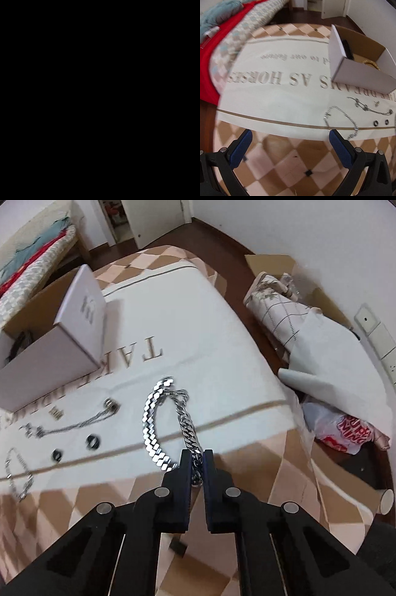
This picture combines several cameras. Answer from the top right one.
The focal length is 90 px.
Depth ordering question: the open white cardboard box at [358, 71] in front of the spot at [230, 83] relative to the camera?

Yes.

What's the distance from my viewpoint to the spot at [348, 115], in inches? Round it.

6 in.

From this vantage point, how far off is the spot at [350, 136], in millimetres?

144 mm.

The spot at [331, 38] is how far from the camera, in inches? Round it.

7 in.

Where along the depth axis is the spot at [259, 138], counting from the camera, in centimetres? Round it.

14 cm.

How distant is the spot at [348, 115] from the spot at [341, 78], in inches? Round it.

3 in.

